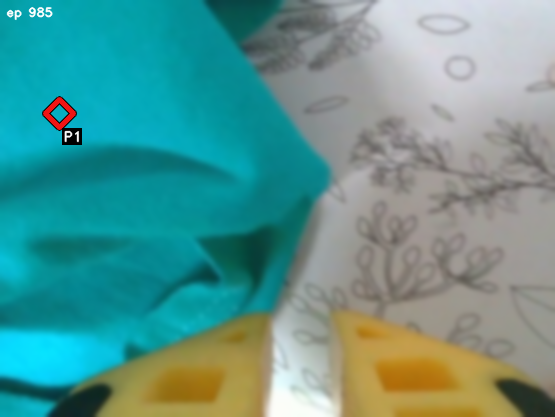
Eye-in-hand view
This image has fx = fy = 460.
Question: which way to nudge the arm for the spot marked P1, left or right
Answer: left

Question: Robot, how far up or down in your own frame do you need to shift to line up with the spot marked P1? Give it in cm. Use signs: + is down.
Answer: -4.6

